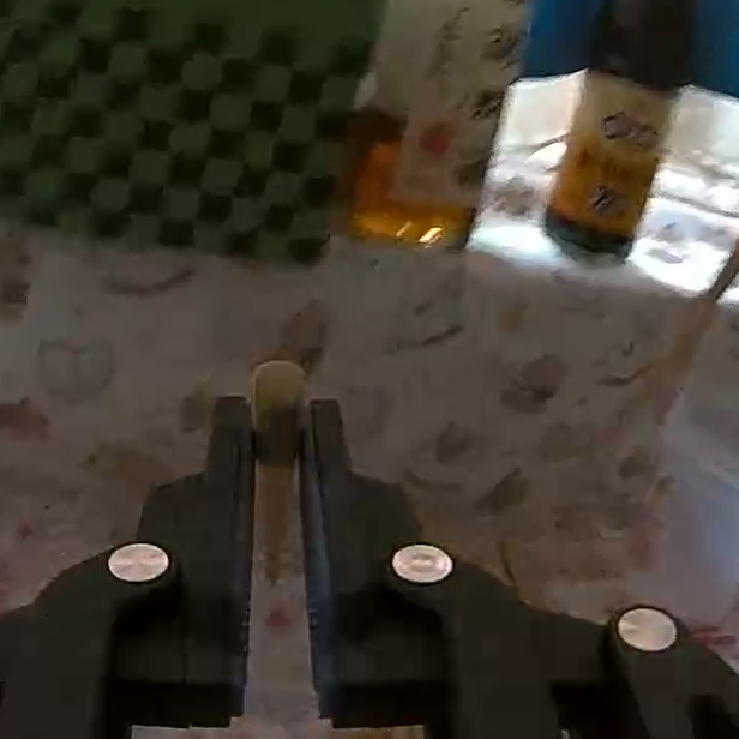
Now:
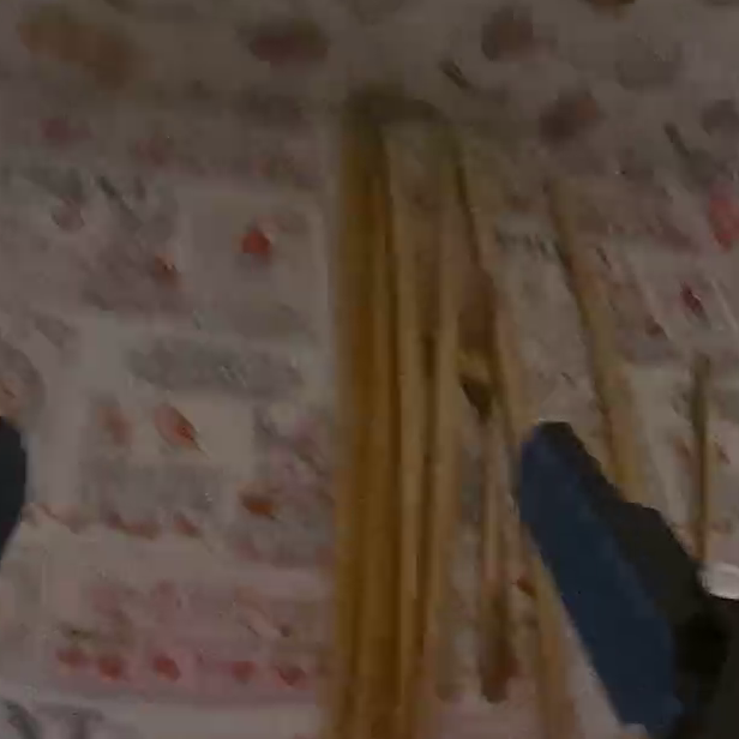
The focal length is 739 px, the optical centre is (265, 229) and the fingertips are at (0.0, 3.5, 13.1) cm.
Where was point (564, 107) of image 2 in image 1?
[503, 485]
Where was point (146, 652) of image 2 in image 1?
out of view
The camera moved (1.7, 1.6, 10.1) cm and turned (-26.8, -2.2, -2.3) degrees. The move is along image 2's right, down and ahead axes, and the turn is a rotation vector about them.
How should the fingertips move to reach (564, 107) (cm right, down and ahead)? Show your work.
Same point in image 1: (503, 485)
Lens distortion: significant, but it mostly cancels in the depth
Without the rotation = (503, 485) rotated by (26.8, 2.2, 2.3) degrees = (519, 140)
Disparity in x = 519 − 564 = -45 px
Pixels from centre = 519 − 265 = 254 px
Depth = (focal length × move right − pixels from centre × move ahead) ÷ disparity = (739 × 1.7 − 254 × 10.1) ÷ (-45) = (1256.3 − 2565.4) ÷ (-45) = -1309.1 ÷ (-45) = 29.1 cm
Right of the camera ≈ 12.6 cm
Down from the camera ≈ -5.2 cm
Offset = (right, down, depth) − fingertips = (12.6, -5.2, 29.1) − (0.0, 3.5, 13.1) = (12.6, -8.7, 16.0) cm
Between the fingers? no
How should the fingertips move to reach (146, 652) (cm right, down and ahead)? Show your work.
Same point in image 1: out of view, so can't triangulate
Depth ≈ 13.8 cm
Right of the camera ≈ -2.5 cm
Down from the camera ≈ 9.0 cm
Offset = (right, down, depth) − fingertips = (-2.5, 9.0, 13.8) − (0.0, 3.5, 13.1) = (-2.5, 5.5, 0.7) cm
Between the fingers? no
